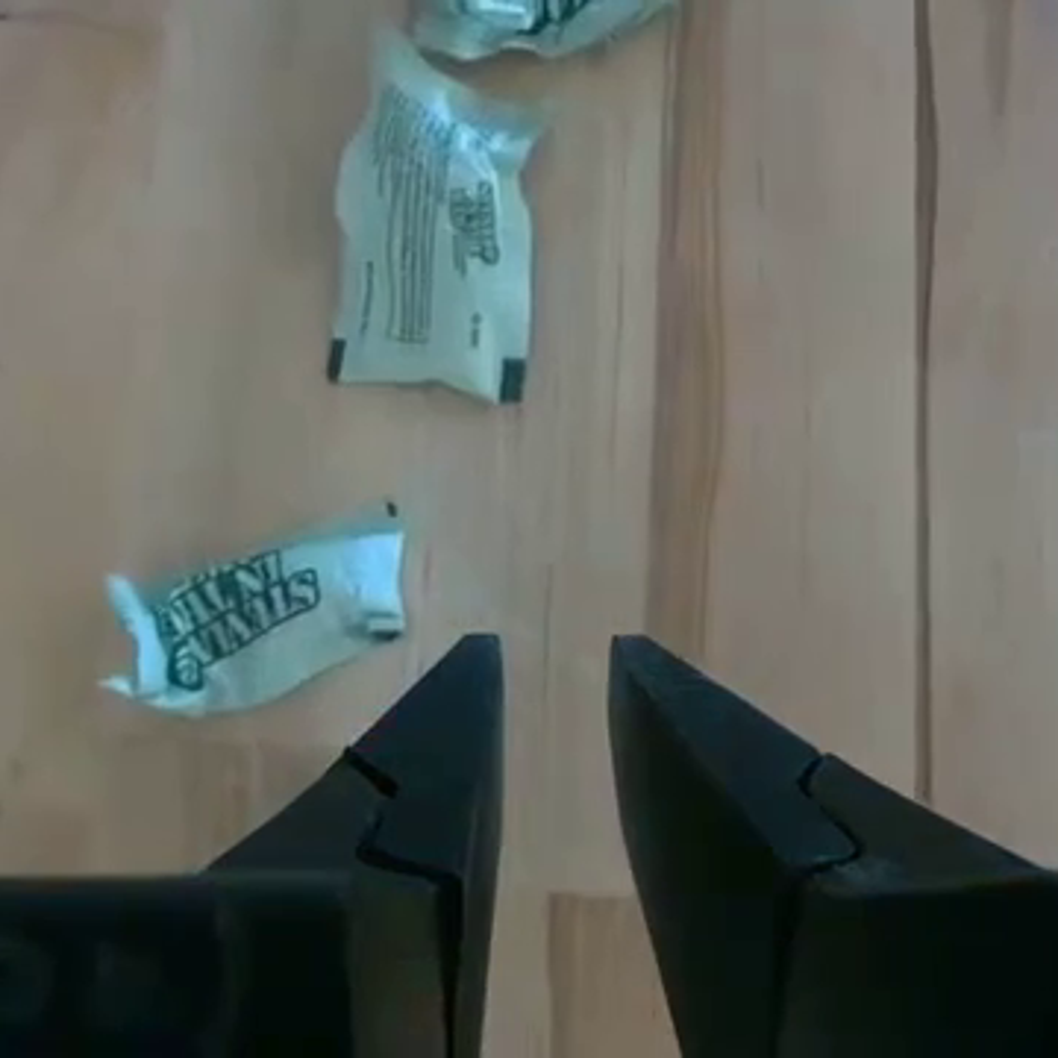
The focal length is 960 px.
What's the grasp width for the Truvia sachet seen at (427, 201) in cm? Roughly is fine.
Answer: 3 cm
The Truvia sachet seen at (427, 201), length end to end in cm? Roughly is fine.
Answer: 5 cm
How far back from the lens is the Truvia sachet seen at (427, 201) in cm? Roughly is fine.
Answer: 15 cm
